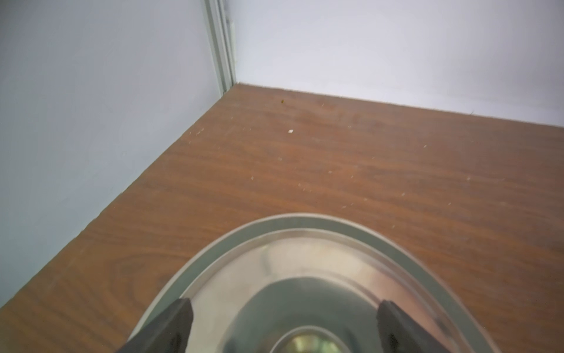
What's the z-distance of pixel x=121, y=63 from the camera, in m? about 0.261 m
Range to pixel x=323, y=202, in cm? about 23.4 cm
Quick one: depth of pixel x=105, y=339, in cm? about 15.6 cm
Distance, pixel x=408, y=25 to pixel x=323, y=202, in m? about 0.330 m
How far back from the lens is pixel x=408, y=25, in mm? about 331 mm
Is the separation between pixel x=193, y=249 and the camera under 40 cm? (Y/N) Y
